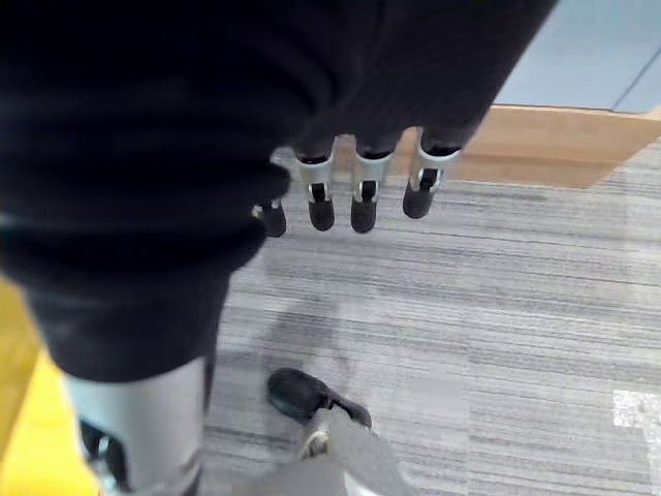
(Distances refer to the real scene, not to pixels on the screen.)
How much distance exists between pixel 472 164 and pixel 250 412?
59.9 cm

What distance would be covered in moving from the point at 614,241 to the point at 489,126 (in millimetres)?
331

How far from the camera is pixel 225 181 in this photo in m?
0.055

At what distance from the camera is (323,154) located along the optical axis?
145mm

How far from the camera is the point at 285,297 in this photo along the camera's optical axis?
0.601 m

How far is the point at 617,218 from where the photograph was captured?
0.602 metres

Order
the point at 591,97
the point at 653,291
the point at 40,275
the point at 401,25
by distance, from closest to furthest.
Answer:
the point at 401,25 → the point at 40,275 → the point at 591,97 → the point at 653,291

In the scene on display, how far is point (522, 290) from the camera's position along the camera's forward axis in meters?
0.579

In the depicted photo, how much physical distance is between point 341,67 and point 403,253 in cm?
57.4

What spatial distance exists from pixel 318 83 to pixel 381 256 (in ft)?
1.855

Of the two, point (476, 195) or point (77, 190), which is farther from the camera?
point (476, 195)

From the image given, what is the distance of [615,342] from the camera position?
545mm

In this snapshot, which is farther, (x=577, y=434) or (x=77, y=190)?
(x=577, y=434)

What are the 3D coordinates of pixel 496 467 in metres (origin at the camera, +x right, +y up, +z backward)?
(0.281, -0.316, -0.508)

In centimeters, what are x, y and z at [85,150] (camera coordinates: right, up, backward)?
(-4.6, 2.3, -6.5)

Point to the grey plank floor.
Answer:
(516, 311)

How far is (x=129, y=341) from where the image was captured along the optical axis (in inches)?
2.95

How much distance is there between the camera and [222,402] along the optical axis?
561mm
